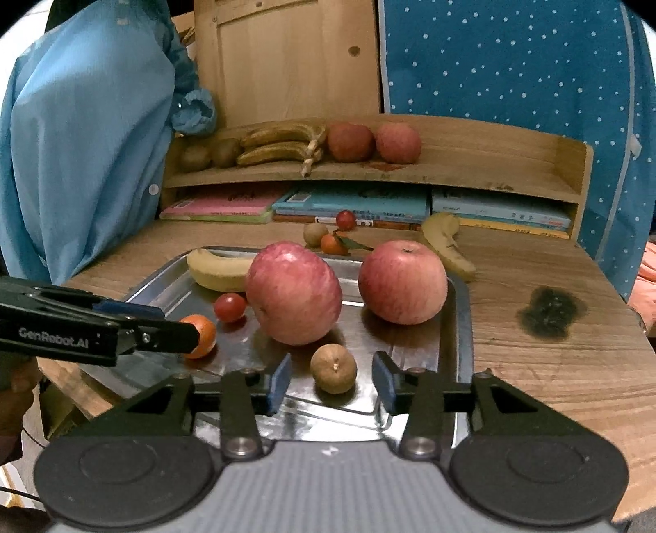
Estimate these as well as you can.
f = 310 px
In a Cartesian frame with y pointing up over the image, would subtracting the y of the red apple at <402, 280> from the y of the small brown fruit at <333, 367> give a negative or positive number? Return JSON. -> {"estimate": "negative"}
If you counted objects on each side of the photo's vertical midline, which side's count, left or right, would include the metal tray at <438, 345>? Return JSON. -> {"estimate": "right"}
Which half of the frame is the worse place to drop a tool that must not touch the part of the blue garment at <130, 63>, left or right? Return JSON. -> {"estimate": "left"}
